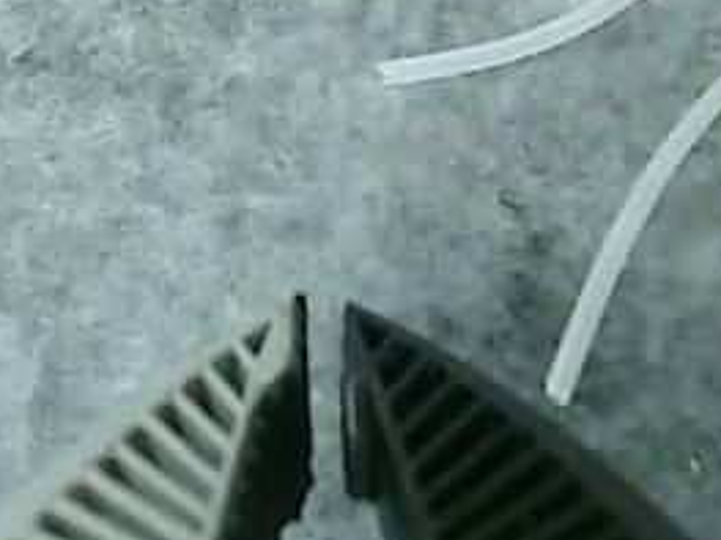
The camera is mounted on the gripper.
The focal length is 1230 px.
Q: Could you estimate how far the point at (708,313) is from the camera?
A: The point at (708,313) sits about 168 millimeters away.
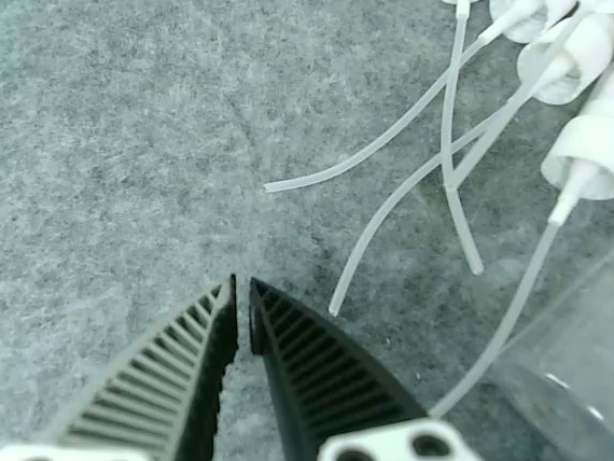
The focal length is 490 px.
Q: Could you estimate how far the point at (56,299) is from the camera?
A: The point at (56,299) sits about 174 millimeters away.
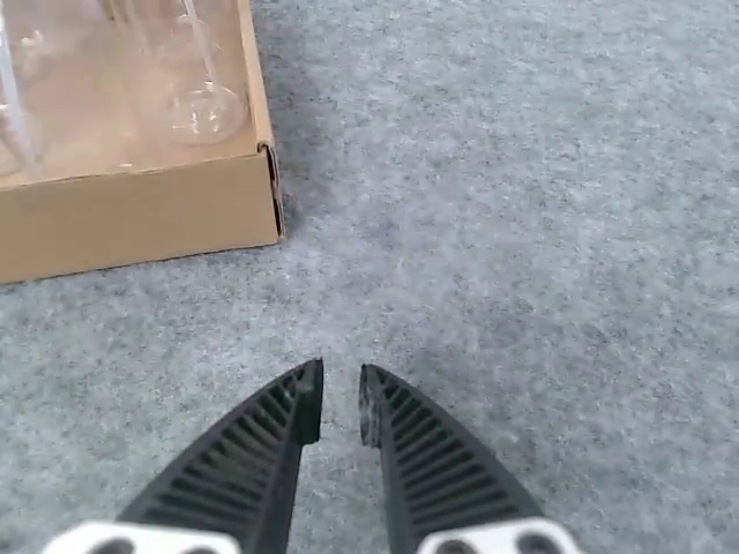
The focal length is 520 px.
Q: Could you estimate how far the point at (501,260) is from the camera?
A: The point at (501,260) sits about 205 millimeters away.
